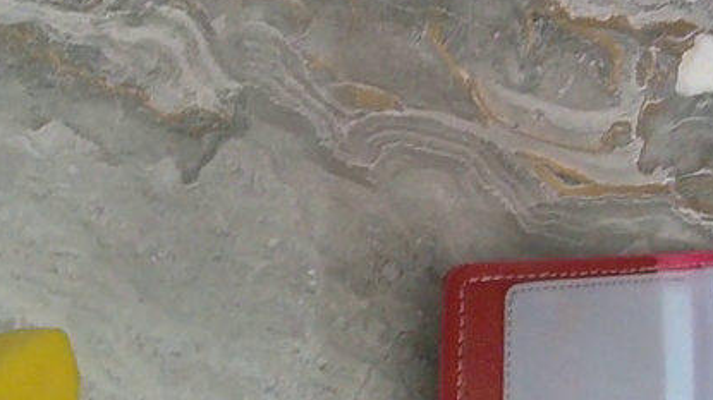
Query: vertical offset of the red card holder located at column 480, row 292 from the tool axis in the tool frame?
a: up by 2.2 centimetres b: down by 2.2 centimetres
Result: b: down by 2.2 centimetres
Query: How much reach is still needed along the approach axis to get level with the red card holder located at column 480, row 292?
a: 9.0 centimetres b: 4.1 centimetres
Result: b: 4.1 centimetres
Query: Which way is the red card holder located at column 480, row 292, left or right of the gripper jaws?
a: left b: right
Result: b: right
